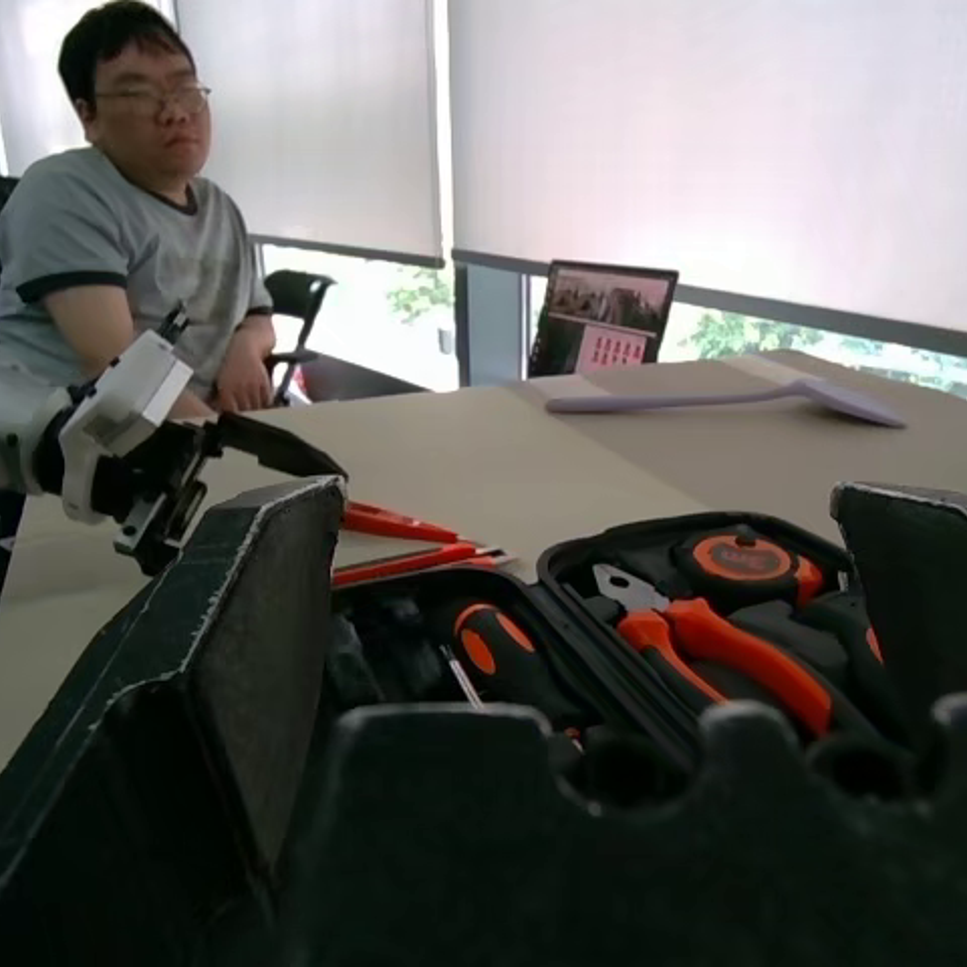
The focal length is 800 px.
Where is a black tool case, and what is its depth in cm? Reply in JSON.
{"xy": [196, 810], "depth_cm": 6.2}
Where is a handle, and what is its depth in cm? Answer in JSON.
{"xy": [500, 659], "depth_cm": 30.4}
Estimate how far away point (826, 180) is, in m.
1.056
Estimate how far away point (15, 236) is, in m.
1.017
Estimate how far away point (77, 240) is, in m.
1.030
